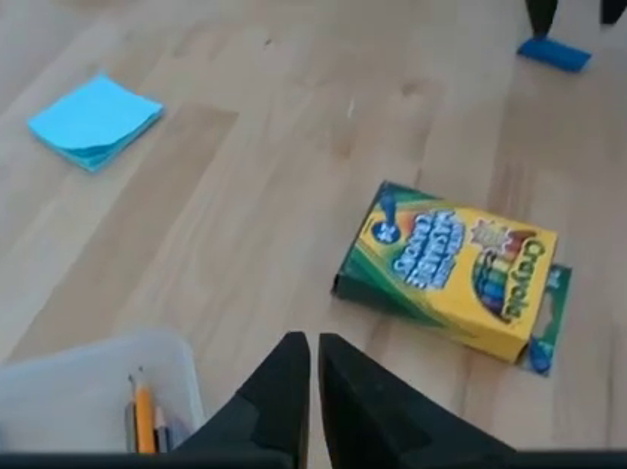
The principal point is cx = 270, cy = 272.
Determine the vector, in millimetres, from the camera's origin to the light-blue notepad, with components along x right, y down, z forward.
(-130, -114, 363)
